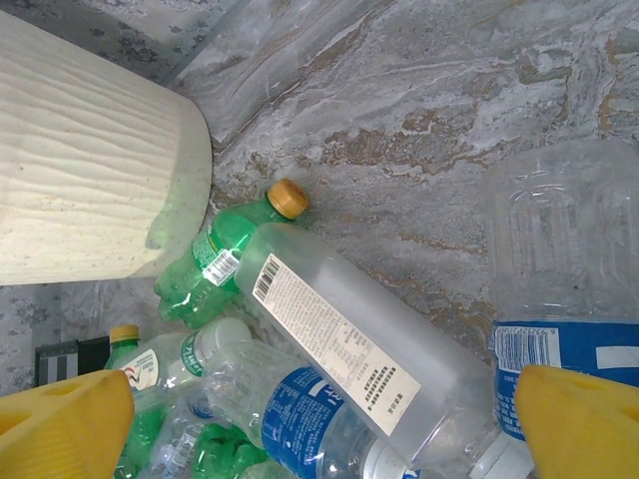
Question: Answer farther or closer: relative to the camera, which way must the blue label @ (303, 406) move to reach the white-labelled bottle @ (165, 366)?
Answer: Farther

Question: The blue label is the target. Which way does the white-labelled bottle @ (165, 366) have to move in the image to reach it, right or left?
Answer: Right

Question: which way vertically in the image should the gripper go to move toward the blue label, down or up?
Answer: Down

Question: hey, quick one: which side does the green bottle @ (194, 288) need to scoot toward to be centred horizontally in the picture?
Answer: Right

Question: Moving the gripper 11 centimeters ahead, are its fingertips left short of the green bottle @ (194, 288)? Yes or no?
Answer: Yes

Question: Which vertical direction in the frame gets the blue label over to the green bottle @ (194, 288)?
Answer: Up

